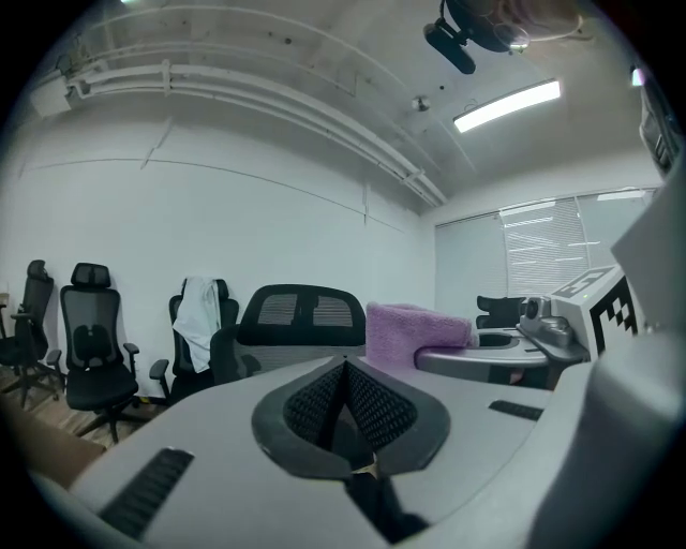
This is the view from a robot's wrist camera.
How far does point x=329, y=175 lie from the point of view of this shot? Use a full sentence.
In camera coordinates, point x=329, y=175 has a depth of 1.73 m.

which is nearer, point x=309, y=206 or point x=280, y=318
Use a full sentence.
Comparing point x=309, y=206 with point x=280, y=318, the nearer to the camera is point x=280, y=318.

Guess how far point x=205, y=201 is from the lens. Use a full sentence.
From where the picture was taken, point x=205, y=201 is about 1.03 m away.

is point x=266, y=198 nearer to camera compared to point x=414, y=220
Yes

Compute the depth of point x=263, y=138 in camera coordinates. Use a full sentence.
Seen from the camera, point x=263, y=138 lies at a depth of 1.30 m.

